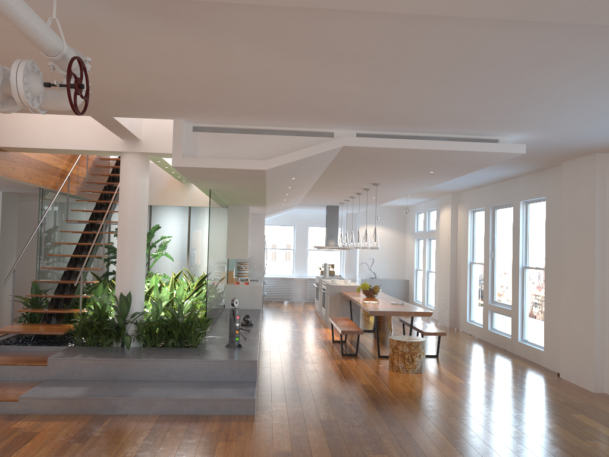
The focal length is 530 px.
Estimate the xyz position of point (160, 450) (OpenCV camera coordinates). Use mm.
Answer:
(-1073, 1659, 3938)

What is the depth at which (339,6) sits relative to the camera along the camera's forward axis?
2.35 m

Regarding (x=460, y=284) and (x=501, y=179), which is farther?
(x=460, y=284)

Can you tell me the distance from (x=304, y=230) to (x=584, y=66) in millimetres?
11881

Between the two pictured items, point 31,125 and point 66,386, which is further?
point 31,125

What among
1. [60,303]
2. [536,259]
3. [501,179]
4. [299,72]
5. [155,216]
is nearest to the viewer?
[299,72]

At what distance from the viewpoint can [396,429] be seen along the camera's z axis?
179 inches

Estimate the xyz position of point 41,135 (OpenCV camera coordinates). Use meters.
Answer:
(-2.96, -1.04, 5.94)

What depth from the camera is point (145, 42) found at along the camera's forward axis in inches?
120

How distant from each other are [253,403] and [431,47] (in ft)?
11.2

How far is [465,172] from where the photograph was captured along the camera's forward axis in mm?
6531

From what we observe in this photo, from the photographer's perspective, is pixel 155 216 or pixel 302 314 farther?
pixel 302 314

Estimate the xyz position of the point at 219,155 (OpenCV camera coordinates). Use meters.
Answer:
(-0.82, -0.71, 5.09)

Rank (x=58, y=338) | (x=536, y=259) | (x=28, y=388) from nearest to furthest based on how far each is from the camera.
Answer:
1. (x=28, y=388)
2. (x=58, y=338)
3. (x=536, y=259)

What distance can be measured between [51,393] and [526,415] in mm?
4438

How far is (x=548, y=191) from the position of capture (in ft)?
23.8

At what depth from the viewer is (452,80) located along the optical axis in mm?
3584

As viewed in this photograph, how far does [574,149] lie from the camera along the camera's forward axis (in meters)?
5.81

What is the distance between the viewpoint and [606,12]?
233cm

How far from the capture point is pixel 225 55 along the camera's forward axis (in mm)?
3229

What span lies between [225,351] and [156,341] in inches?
32.8

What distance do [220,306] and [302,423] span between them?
14.7 feet

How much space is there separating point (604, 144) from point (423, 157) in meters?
1.90
